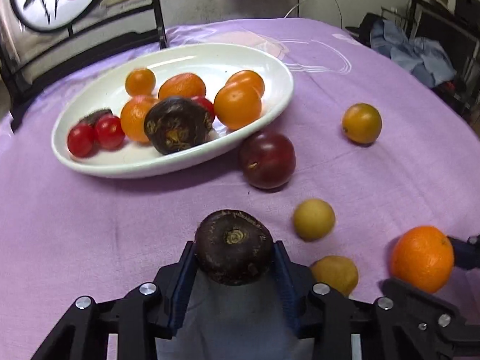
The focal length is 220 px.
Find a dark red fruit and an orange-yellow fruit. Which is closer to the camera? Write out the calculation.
Dark red fruit: pixel (268, 160), depth ≈ 13.4 cm
Orange-yellow fruit: pixel (140, 82), depth ≈ 20.5 cm
Depths: 13.4 < 20.5
Closer: dark red fruit
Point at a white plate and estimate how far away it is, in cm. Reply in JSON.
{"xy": [214, 62], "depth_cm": 26.4}
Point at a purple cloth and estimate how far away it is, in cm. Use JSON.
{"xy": [64, 213], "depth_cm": 14.6}
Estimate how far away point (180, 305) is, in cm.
7.7
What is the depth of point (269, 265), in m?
0.11
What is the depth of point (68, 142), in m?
0.15
